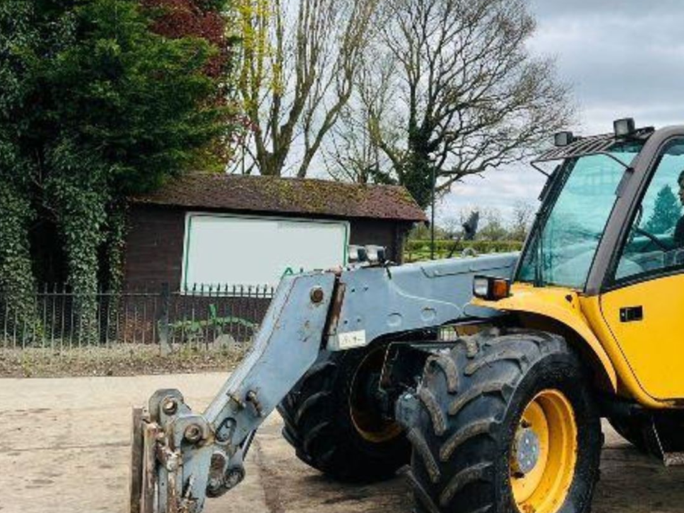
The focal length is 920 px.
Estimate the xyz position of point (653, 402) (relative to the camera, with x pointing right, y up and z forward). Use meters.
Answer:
(1.58, -0.74, 4.58)

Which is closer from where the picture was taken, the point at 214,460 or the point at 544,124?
the point at 214,460

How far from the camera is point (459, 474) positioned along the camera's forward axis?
395cm

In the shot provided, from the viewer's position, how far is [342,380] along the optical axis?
577 centimetres

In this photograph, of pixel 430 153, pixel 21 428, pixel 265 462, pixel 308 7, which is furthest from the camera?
pixel 430 153

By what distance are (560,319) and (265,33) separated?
68.5 ft

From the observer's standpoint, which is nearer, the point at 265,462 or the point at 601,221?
the point at 601,221

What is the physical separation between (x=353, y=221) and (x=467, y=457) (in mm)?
12396

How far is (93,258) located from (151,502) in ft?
35.0

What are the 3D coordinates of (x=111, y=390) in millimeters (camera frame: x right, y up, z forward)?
(-2446, -1425, 10221)

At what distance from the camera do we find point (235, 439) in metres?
4.54

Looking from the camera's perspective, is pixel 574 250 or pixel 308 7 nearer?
pixel 574 250

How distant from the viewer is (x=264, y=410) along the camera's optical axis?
4.57 metres

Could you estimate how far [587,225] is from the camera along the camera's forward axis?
4.85 m

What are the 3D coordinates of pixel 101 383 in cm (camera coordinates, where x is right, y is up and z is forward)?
(-269, -142, 1080)

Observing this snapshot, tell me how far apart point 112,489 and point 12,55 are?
9.31 m

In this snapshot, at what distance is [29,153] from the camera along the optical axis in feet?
46.9

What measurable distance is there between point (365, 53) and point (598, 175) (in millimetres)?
21527

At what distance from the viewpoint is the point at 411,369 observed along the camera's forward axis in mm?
5468

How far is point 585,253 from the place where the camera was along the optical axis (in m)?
4.74

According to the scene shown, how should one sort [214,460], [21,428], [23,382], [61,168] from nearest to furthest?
[214,460], [21,428], [23,382], [61,168]

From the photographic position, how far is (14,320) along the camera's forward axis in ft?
44.8

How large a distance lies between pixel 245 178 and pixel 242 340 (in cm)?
354
